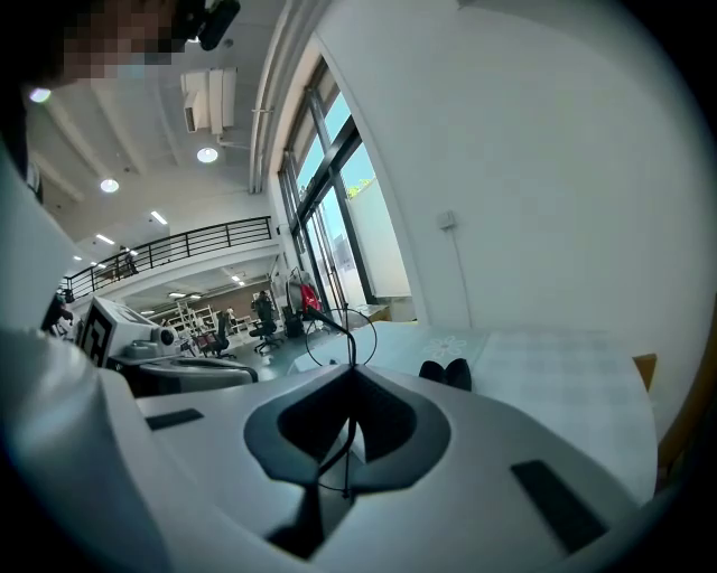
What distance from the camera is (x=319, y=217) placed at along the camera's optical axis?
111.10 inches

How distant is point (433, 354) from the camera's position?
542 mm

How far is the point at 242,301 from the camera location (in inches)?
169.21

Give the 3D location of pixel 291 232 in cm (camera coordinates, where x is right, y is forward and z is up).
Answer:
(-167.3, 411.6, 135.7)

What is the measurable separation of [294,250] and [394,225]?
369.7 centimetres

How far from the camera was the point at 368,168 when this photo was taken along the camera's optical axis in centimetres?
162.2

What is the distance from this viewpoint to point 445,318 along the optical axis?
991mm

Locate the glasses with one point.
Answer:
(336, 337)

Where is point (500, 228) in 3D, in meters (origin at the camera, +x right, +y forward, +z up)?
(0.650, 0.608, 0.252)

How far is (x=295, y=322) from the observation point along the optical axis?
3.774m

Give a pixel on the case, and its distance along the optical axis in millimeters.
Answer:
(445,372), 407 millimeters

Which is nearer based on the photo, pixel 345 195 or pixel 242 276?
pixel 345 195

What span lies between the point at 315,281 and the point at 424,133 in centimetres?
329.4

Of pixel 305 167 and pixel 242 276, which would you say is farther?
pixel 242 276

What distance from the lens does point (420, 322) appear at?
3.750 feet

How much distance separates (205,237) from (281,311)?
9.515 feet

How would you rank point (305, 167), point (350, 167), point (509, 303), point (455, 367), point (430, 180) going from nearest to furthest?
point (455, 367), point (509, 303), point (430, 180), point (350, 167), point (305, 167)

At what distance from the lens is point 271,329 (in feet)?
11.637

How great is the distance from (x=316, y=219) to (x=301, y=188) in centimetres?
95.0
